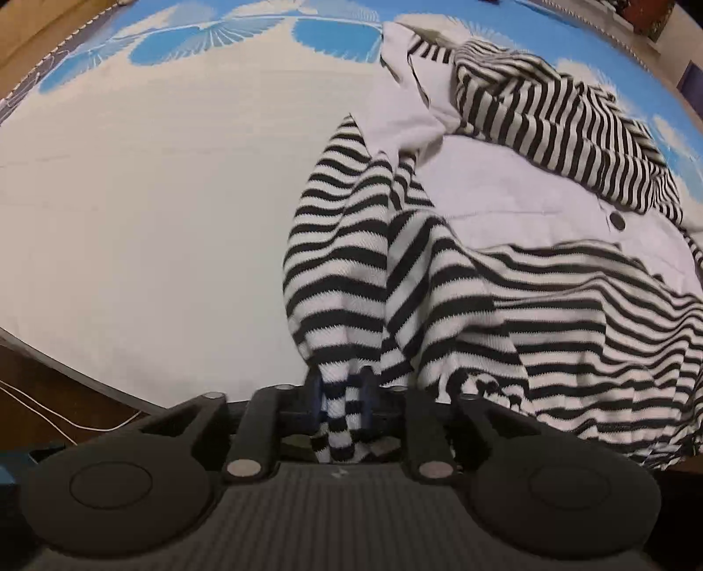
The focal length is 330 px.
[request] How much distance separates the camera from point [357, 16], in cm?
[reply] 37.7 cm
[request] Pick the nearer of point [477, 143] and point [195, 336].
[reply] Point [195, 336]
[request] point [563, 460] vs point [255, 123], which is further away
[reply] Point [255, 123]
[request] Work out how far point [477, 143] is from point [195, 336]. Give it in cm.
[reply] 26.5 cm
[request] Measure how far point [173, 342] and point [357, 16] are from each other. Give it in cm.
[reply] 52.6 cm
[request] How far away does point [173, 342] sit from the point where this was shot, in cm?
[reply] 17.4 cm
[request] What's the straight distance from point [506, 90] over to point [563, 460], in cm?
[reply] 32.4 cm
